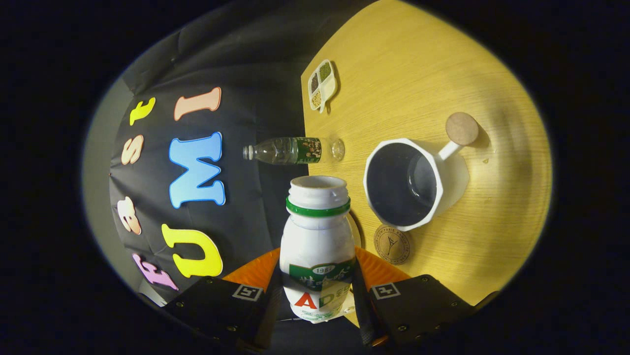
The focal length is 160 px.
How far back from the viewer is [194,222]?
0.517 meters

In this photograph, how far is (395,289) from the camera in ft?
0.200

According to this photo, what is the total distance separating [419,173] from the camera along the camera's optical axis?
0.509 feet

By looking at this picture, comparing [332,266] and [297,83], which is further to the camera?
[297,83]

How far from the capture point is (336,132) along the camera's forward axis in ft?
1.220

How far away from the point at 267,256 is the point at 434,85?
28.3 cm

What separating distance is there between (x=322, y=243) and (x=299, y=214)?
25mm

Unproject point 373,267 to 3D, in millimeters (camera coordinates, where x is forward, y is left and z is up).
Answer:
(97, -39, -70)

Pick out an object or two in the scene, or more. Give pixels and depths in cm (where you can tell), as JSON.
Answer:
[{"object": "round brown coaster", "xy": [393, 244], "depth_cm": 21.7}, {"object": "white juice bottle", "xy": [317, 236], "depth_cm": 9.3}, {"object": "wooden table", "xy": [419, 73]}, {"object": "clear plastic water bottle", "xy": [293, 151]}, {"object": "white angular cup", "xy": [408, 182], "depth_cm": 15.7}, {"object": "small divided dish", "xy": [321, 85], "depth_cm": 37.9}]

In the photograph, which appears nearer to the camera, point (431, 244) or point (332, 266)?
point (332, 266)

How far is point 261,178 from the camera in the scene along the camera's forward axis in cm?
62.7

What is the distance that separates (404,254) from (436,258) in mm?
57

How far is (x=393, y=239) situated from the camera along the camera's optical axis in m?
0.218

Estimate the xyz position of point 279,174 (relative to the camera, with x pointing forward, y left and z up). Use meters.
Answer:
(0.649, 0.162, 0.043)

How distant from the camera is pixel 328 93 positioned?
35.9cm

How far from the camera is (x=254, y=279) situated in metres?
0.081

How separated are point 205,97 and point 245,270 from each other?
3.035 feet

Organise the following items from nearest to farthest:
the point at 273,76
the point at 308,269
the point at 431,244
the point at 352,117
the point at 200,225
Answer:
the point at 308,269
the point at 431,244
the point at 352,117
the point at 200,225
the point at 273,76
